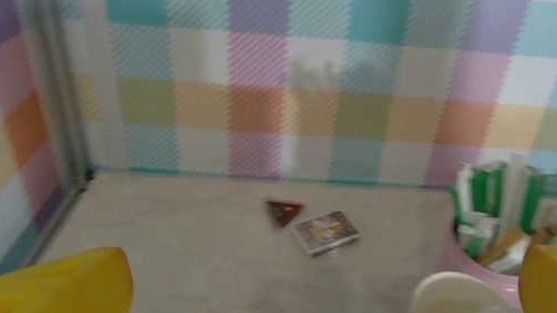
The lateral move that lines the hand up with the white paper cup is 4.6 inches to the right.
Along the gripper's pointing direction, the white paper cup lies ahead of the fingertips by 8.6 inches.
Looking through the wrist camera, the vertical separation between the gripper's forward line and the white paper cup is 10.5 inches down.
